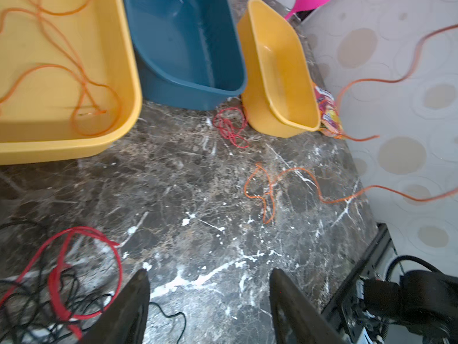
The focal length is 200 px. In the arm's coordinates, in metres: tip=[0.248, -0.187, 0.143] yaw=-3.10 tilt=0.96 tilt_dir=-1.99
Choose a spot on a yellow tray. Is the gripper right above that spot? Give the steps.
Yellow tray: at (32, 134)
Going straight down, the gripper lands at: (134, 264)
Gap right in the image ≈ -0.106 m
Gap up in the image ≈ 0.105 m
Image right, in the arm's axes = (cos(yaw), sin(yaw)) = (cos(-3.10), sin(-3.10)) = (-0.999, -0.042)
Image up, in the arm's axes = (-sin(yaw), cos(yaw)) = (0.042, -0.999)
Move = gap right × image right + gap up × image up = -0.106 × (-0.999, -0.042) + 0.105 × (0.042, -0.999) = (0.110, -0.100) m
Target = tip + move = (0.248, -0.187) + (0.110, -0.100) = (0.358, -0.287) m
Length of the move = √(0.110² + (-0.100)²) = 0.149 m
Lined up (within 0.02 m)? 0.149 ≥ 0.02, so no
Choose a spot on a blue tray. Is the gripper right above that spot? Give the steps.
Blue tray: at (184, 34)
Going straight down, the gripper lands at: (134, 264)
Gap right in the image ≈ 0.035 m
Gap up in the image ≈ 0.321 m
Image right, in the arm's axes = (cos(yaw), sin(yaw)) = (cos(-3.10), sin(-3.10)) = (-0.999, -0.042)
Image up, in the arm's axes = (-sin(yaw), cos(yaw)) = (0.042, -0.999)
Move = gap right × image right + gap up × image up = 0.035 × (-0.999, -0.042) + 0.321 × (0.042, -0.999) = (-0.021, -0.322) m
Target = tip + move = (0.248, -0.187) + (-0.021, -0.322) = (0.227, -0.509) m
Length of the move = √((-0.021)² + (-0.322)²) = 0.323 m
Lined up (within 0.02 m)? 0.323 ≥ 0.02, so no
